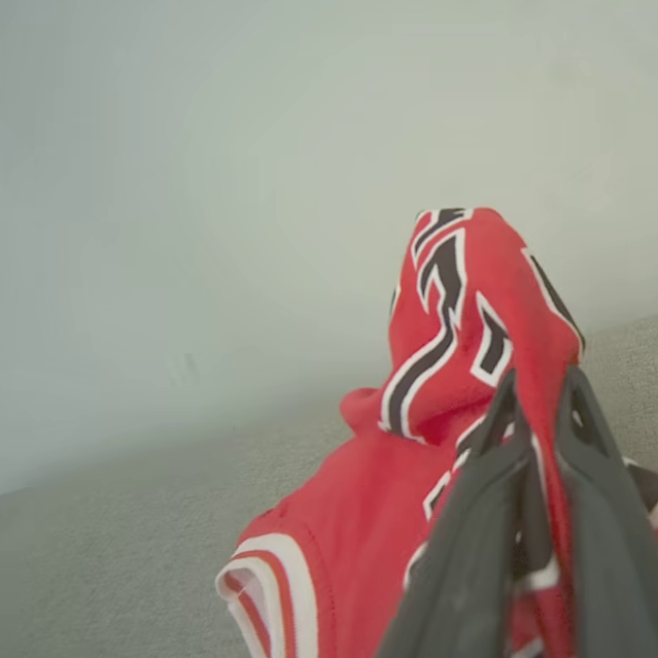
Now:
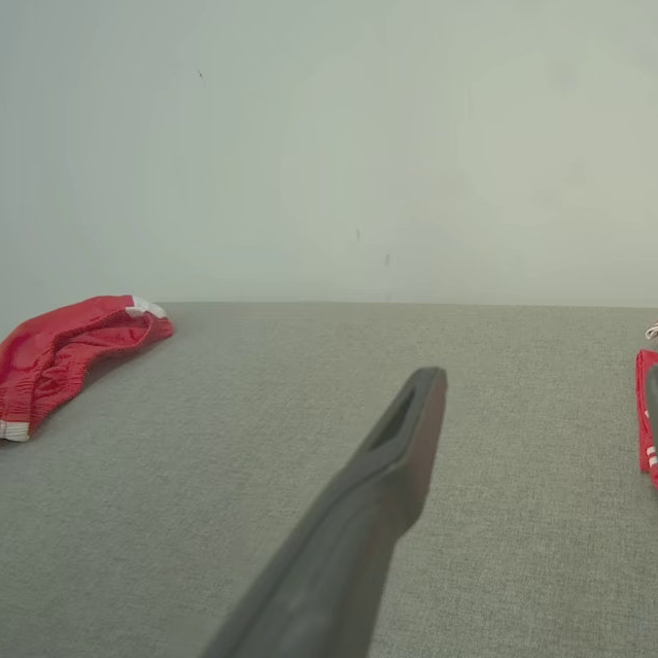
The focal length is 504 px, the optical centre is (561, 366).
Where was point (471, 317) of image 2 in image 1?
[233, 471]
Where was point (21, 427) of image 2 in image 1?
out of view
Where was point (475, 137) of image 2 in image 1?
[179, 149]
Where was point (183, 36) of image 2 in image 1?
out of view
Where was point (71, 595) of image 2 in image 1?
out of view
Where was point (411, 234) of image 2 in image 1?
[181, 312]
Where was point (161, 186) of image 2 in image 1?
out of view
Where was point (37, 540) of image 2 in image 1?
out of view
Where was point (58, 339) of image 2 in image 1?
out of view
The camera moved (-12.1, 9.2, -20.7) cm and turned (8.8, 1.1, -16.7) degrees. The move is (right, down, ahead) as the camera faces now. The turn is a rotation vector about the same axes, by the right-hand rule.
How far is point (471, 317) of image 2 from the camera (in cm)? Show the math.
Same point in image 1: (233, 471)
Lens distortion: small
With the camera's turn undone = (233, 471) rotated by (-8.8, -1.1, 16.7) degrees = (180, 449)
Parallax in x = 180 - 471 = -291 px
Pixels from centre = 180 - 561 = -381 px
Depth = (focal length · move right - pixels from centre · move ahead) / parallax = (504 · (-12.1) - (-381) · (-20.7)) / (-291) = (-6098.4 - 7886.7) / (-291) = -13985.1 / (-291) = 48.1 cm
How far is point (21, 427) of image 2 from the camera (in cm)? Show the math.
Same point in image 1: out of view, so can't triangulate
Depth by eye ≈ 35.5 cm
